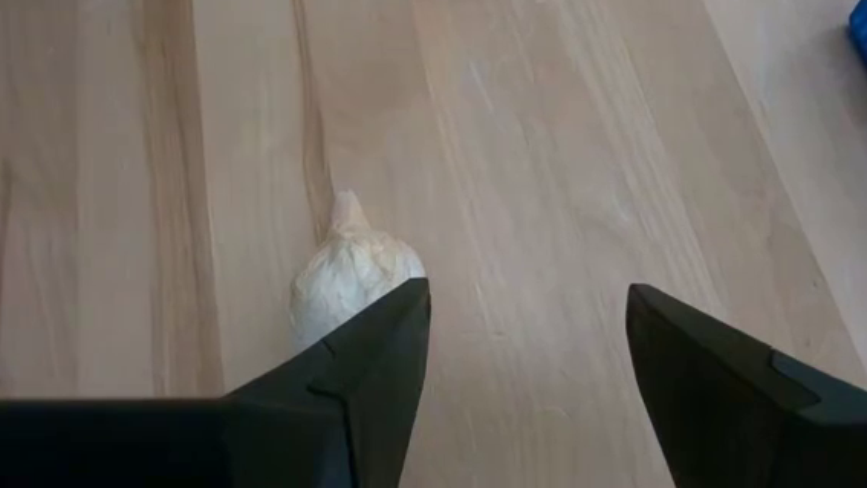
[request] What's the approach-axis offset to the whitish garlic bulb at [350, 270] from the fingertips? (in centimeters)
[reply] approximately 3.4 centimeters
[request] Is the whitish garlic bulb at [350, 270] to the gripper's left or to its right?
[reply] left
